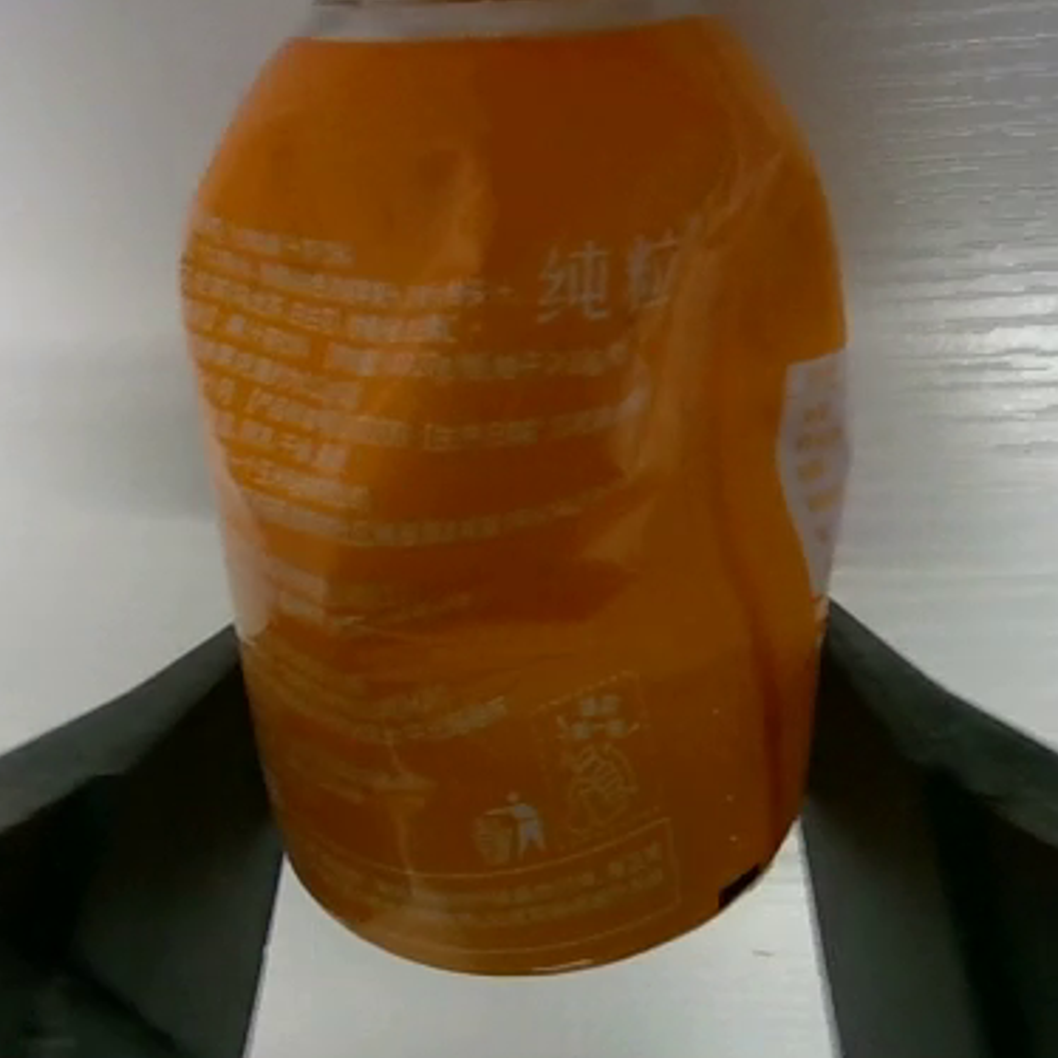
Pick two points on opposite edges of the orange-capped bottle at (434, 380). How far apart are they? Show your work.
True size ≈ 6.0 cm
Endpoints: (199, 380), (841, 380)
Size in the image = 841 − 199 = 642 px
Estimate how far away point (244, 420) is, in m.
0.10
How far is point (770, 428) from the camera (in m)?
0.10
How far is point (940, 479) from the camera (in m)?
0.15
